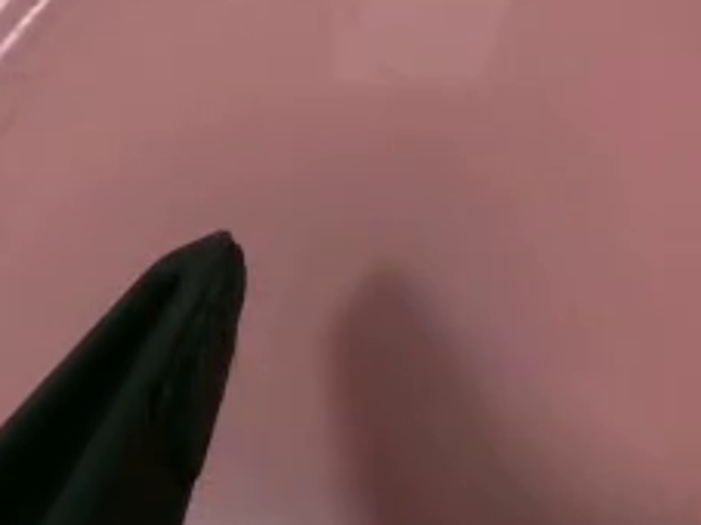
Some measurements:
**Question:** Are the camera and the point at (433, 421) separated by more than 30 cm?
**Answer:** no

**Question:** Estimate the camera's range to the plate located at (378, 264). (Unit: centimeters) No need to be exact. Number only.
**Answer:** 15

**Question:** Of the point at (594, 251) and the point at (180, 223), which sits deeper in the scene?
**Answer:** point at (180, 223)

